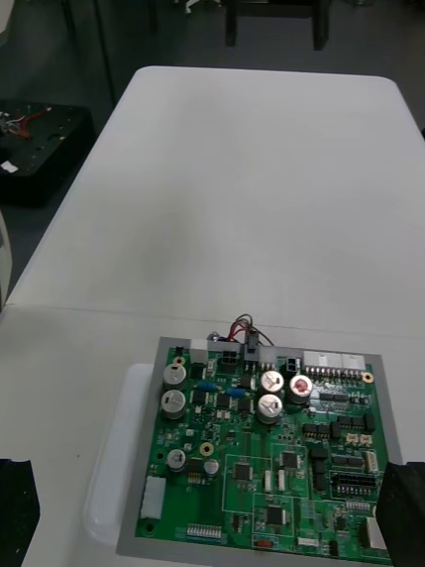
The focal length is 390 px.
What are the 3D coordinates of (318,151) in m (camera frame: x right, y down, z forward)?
(0.224, -0.280, 0.821)

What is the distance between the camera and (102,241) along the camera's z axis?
633 millimetres

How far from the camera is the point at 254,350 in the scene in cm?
31.9

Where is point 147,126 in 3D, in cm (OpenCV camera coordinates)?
(-14.9, -35.8, 88.6)

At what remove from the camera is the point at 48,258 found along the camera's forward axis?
0.605 meters

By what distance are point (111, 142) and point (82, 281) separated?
0.403 m

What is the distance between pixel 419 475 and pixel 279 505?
7.70 inches

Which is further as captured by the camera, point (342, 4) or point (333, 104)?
point (342, 4)

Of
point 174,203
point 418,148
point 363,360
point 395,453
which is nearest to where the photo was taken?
point 395,453

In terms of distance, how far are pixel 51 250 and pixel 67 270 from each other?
5.7 cm

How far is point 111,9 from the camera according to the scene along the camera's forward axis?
13.024 ft

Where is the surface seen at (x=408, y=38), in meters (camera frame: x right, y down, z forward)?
(1.764, -2.208, 3.470)

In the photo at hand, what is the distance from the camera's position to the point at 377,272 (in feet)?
1.949

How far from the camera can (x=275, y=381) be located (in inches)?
11.71

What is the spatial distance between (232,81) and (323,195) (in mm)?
528

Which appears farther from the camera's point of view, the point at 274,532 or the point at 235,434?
the point at 235,434

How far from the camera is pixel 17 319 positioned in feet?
1.712

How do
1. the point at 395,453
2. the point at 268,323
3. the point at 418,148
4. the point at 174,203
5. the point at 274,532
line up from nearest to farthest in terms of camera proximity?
1. the point at 274,532
2. the point at 395,453
3. the point at 268,323
4. the point at 174,203
5. the point at 418,148

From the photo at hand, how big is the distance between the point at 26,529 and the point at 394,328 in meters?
0.519

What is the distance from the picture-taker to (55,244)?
24.74 inches

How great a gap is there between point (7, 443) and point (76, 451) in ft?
0.250

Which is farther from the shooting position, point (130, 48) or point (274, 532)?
point (130, 48)

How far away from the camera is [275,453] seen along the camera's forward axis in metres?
0.279
